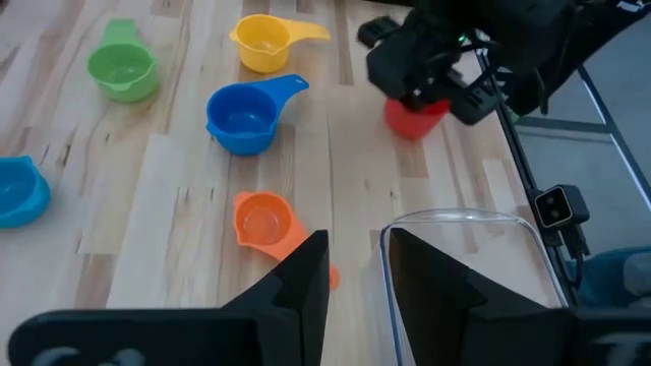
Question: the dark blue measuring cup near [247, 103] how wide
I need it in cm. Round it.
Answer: 7

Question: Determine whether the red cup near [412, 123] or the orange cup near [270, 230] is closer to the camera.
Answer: orange cup

